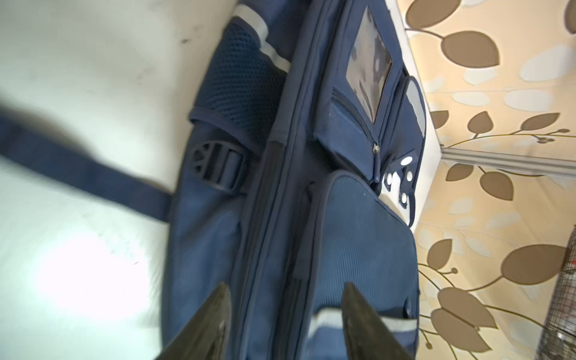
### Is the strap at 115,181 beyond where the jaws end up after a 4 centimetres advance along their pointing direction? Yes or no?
Yes

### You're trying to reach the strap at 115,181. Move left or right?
To center on the strap at 115,181, the arm must translate left.

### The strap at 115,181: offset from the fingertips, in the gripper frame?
In the end effector's own frame, reaching the strap at 115,181 takes a move of 12.4 centimetres left, 2.1 centimetres up and 6.5 centimetres forward.

